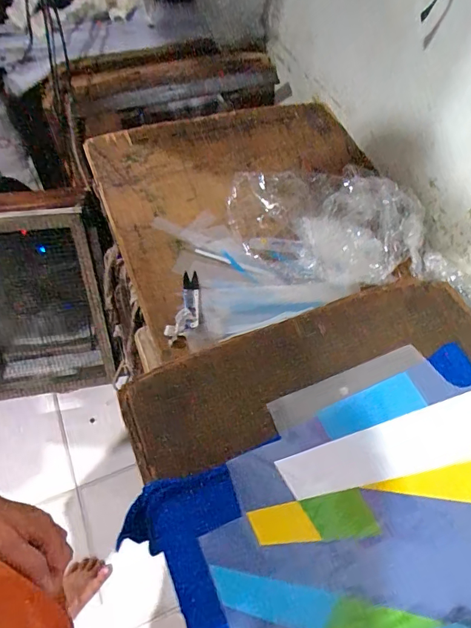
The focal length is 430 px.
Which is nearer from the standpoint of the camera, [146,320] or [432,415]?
[432,415]

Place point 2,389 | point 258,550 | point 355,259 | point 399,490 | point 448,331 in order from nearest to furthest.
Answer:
point 258,550 → point 399,490 → point 448,331 → point 355,259 → point 2,389

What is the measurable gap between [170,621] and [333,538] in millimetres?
841

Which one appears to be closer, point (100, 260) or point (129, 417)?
point (129, 417)

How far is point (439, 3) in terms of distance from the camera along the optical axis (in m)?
0.708

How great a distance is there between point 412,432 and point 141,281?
524mm

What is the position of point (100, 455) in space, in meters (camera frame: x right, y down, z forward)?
(-0.438, 0.459, 1.380)

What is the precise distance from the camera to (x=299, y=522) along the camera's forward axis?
1.803 feet

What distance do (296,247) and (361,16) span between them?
614 mm

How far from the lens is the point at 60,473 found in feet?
4.454

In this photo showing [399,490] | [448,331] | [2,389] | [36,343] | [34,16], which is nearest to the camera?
[399,490]

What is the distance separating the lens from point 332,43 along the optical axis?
43.07 inches

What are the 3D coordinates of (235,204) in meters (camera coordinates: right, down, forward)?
(-0.001, -0.230, 0.899)

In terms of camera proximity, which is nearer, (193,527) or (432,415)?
(193,527)

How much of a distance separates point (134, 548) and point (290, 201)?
102.0 centimetres

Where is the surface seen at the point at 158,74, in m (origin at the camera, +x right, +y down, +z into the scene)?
(-0.213, -0.666, 1.187)

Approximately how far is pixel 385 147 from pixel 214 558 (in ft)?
2.917

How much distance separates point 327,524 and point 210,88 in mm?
974

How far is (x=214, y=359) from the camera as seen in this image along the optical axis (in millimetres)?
660

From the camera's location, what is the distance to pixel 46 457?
53.66 inches

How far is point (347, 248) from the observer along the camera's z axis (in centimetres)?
83.3

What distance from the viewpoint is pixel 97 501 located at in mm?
1261

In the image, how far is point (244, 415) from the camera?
62.2 centimetres
